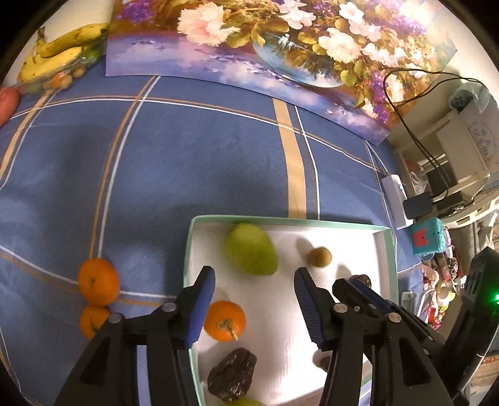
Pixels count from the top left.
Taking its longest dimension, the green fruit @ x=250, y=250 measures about 5 cm.
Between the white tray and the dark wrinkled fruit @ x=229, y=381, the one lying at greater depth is the white tray.
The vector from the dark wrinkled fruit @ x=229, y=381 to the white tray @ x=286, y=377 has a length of 8 cm.
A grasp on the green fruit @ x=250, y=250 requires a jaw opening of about 4 cm.
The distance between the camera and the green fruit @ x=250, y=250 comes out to 15 cm.
